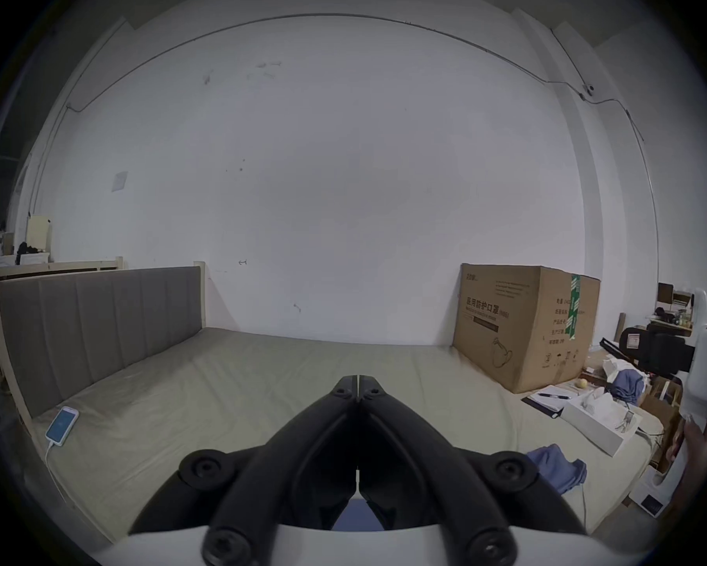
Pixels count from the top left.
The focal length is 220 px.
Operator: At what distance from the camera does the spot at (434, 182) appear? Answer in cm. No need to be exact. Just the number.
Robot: 116
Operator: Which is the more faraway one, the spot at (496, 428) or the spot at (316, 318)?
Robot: spot at (316, 318)
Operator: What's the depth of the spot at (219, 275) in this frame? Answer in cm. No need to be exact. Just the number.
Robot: 114
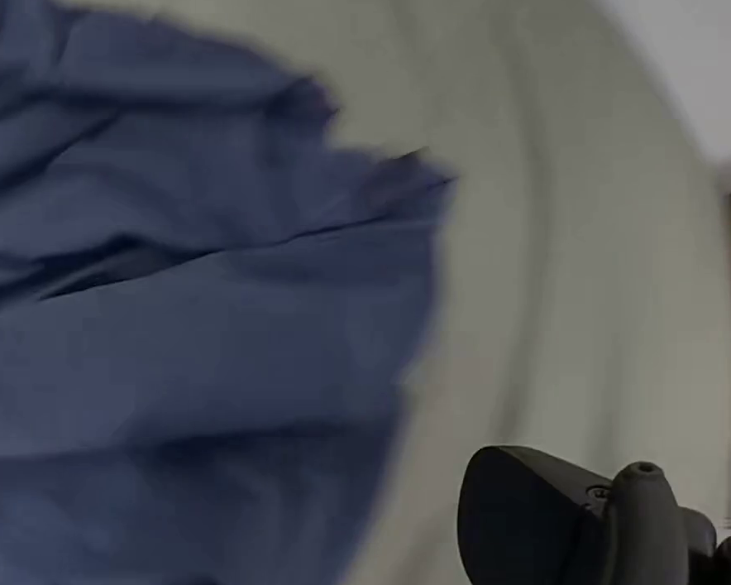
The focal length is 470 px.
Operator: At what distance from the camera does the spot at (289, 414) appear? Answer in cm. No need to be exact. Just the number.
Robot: 19
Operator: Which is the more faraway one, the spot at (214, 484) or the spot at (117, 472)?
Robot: spot at (214, 484)
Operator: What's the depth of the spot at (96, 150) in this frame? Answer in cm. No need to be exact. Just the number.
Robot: 16
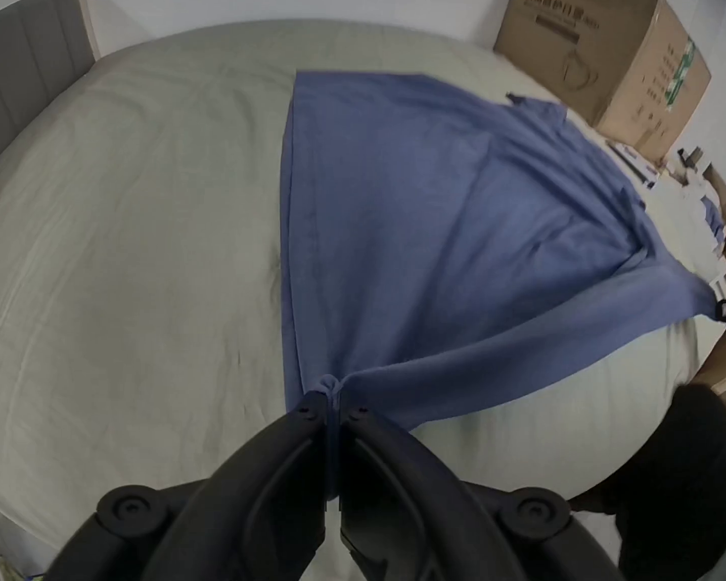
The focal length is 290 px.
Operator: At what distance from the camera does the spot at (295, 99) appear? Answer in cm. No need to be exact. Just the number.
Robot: 30
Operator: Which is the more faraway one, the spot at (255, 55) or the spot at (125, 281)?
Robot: spot at (255, 55)
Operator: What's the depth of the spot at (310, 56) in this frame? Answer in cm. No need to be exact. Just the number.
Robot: 40
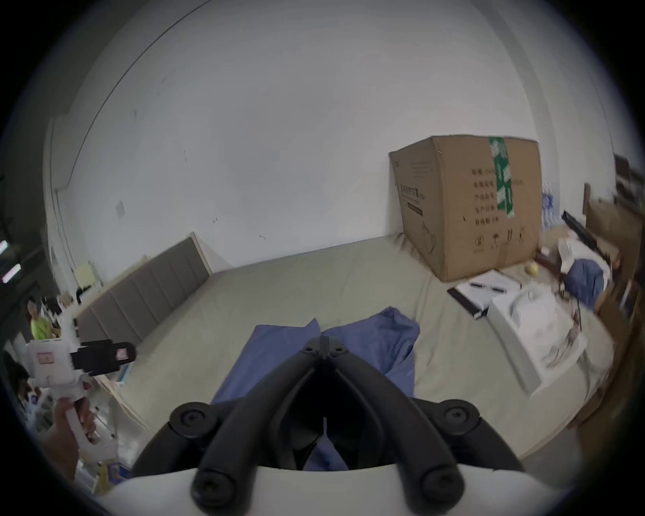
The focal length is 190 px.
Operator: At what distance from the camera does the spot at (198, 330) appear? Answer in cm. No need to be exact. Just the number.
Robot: 70
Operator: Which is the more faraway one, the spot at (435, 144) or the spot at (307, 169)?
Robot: spot at (307, 169)
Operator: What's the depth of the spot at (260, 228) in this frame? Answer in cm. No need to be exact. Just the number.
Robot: 125
